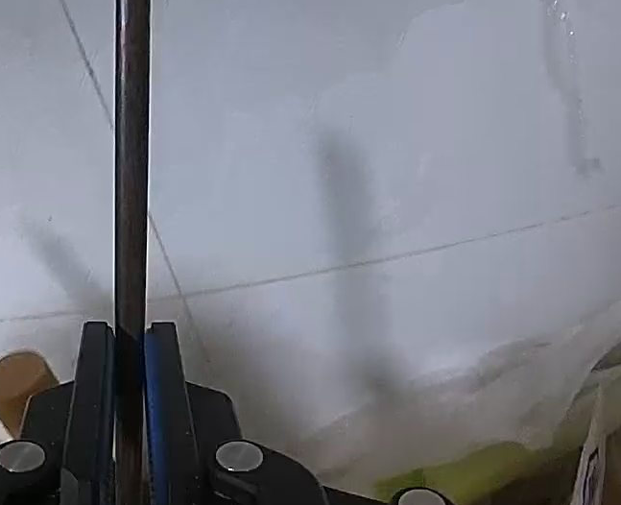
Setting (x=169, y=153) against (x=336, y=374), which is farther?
(x=336, y=374)

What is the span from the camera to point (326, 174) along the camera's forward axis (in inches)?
9.90

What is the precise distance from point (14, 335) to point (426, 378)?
0.229 meters

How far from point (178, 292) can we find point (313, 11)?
0.146m

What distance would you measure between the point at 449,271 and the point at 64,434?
23.0cm

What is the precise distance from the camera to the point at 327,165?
24.9cm

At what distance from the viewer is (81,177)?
0.792 ft

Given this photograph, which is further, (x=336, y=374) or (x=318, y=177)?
(x=336, y=374)

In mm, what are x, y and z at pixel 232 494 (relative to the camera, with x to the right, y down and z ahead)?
(-9, 34, 78)

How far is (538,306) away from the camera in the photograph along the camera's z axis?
306 mm

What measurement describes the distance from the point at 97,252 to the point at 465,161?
0.173 metres

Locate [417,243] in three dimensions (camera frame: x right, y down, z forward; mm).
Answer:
(50, -3, 276)

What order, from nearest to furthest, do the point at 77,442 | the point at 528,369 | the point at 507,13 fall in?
the point at 77,442
the point at 507,13
the point at 528,369

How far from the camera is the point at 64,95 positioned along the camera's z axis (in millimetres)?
220

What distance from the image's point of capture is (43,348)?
0.298 meters

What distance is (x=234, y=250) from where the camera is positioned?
0.270 m

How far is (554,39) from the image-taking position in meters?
0.226

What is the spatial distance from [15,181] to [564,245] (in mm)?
269

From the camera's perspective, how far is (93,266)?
269mm

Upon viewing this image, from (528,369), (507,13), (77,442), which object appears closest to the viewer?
(77,442)

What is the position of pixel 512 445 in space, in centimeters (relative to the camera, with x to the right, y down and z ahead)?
(11.2, 10.1, 29.2)

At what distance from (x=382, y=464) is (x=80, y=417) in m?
0.271

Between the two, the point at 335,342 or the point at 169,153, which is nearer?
the point at 169,153
